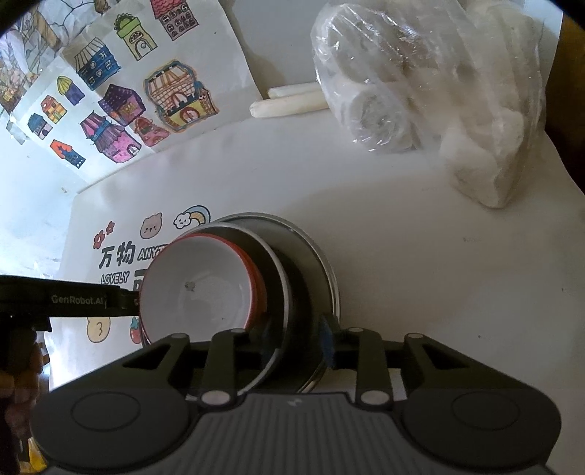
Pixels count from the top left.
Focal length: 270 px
- far object the point at [428, 134] vs the white bowl at [197, 292]: the point at [428, 134]
- far object the point at [169, 235] vs the steel plate at [314, 263]: the point at [169, 235]
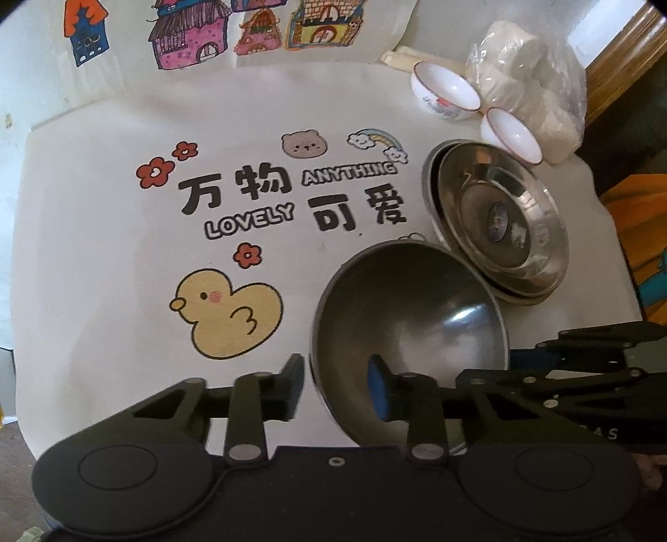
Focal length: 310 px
- far object the printed cloth at [104, 234] vs the plastic bag at [534, 84]: the plastic bag
- far object the point at [294, 253] vs the point at [513, 164]: the point at [513, 164]
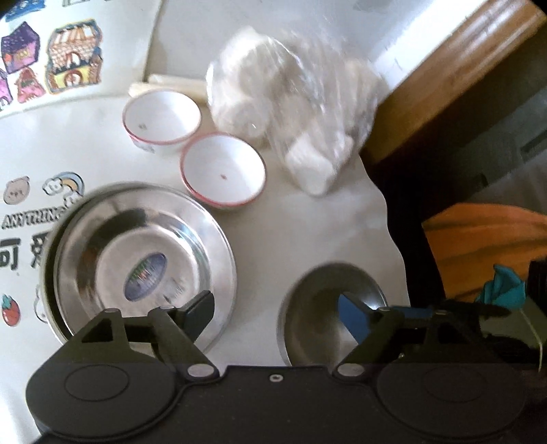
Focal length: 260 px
- far object the point at [434, 229] vs the point at [422, 347]: the point at [434, 229]
- far object the point at [389, 266] vs the point at [471, 164]: the point at [471, 164]
